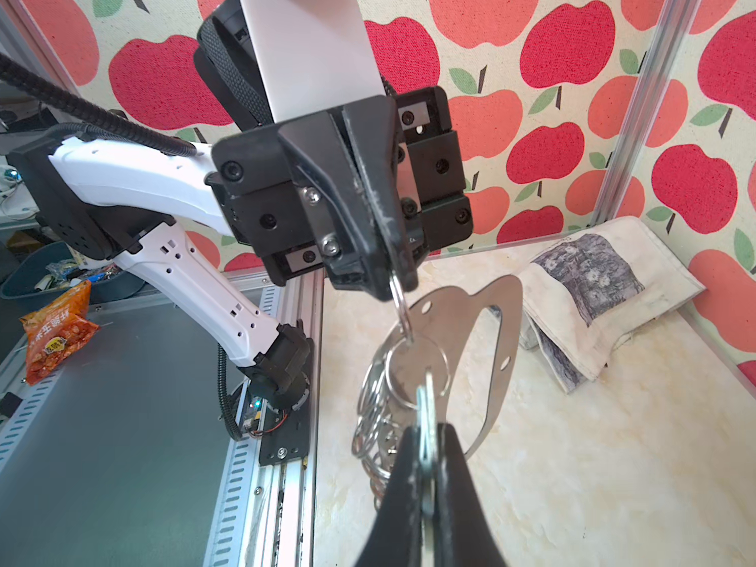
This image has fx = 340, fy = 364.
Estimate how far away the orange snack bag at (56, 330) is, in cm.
62.2
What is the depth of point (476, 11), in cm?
55.6
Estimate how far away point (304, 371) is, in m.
0.61
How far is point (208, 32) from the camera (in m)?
0.17
